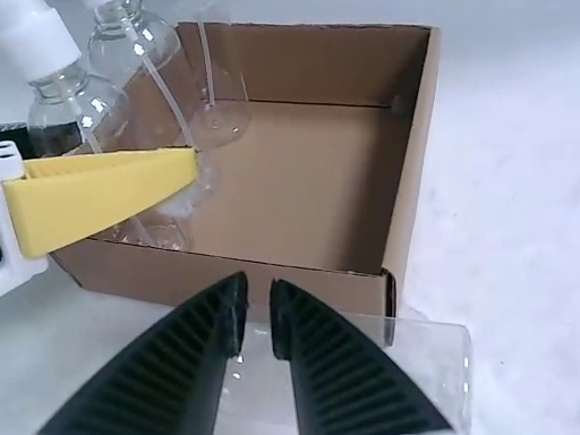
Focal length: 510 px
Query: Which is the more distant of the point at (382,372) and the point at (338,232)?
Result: the point at (338,232)
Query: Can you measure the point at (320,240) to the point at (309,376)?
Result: 16.1 cm
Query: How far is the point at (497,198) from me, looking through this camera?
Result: 27.3 cm
